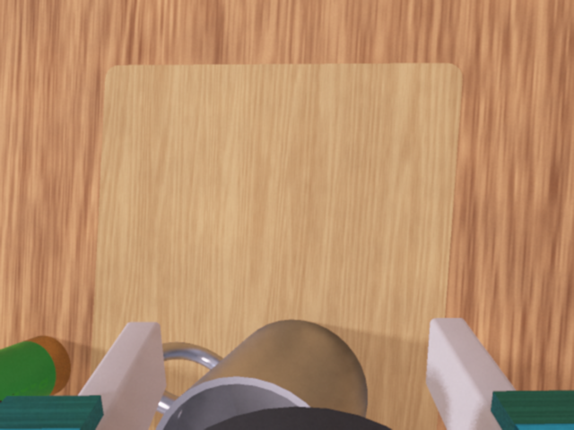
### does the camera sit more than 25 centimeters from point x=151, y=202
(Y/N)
Y

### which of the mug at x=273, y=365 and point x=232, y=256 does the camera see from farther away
point x=232, y=256

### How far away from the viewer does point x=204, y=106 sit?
30.4 centimeters

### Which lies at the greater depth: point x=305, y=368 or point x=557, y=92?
point x=557, y=92

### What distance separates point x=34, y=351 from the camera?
31.0 centimeters

